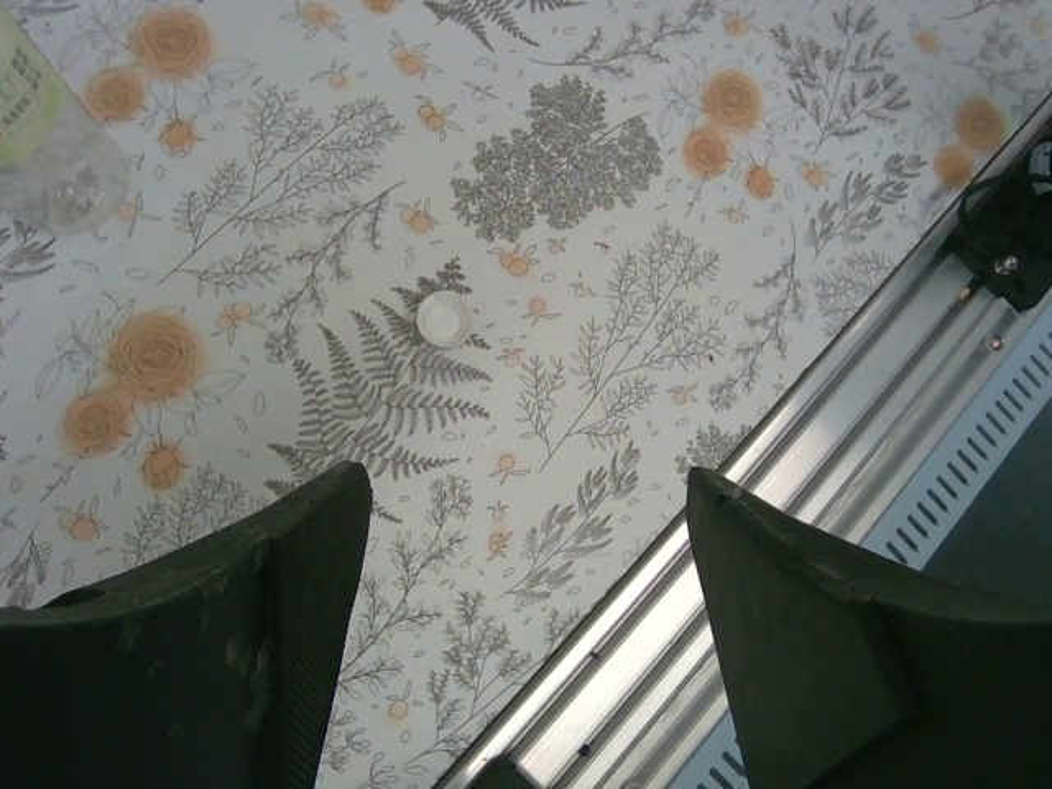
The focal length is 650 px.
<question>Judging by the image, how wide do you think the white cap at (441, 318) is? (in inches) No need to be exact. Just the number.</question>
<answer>1</answer>
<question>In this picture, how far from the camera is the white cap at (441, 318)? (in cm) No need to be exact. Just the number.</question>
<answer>35</answer>
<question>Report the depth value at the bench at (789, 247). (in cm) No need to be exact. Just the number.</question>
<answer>39</answer>
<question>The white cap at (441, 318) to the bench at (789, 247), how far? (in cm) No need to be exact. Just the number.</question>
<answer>22</answer>
